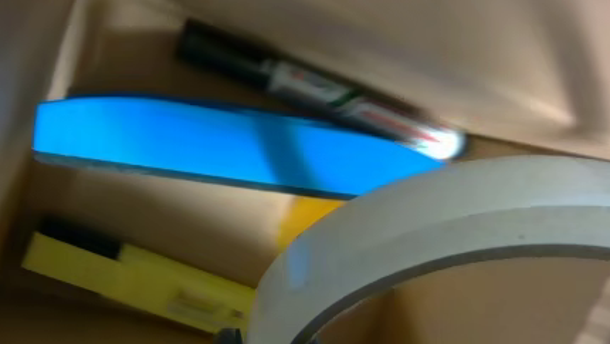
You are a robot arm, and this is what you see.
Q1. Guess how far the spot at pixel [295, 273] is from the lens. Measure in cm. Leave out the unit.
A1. 7

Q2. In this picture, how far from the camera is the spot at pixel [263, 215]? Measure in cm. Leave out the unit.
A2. 21

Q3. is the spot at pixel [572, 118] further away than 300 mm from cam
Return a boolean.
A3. False

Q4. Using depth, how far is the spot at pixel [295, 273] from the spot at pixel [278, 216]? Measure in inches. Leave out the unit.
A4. 5

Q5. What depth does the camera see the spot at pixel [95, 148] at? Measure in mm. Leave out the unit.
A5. 127

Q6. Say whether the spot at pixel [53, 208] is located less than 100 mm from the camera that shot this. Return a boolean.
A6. False

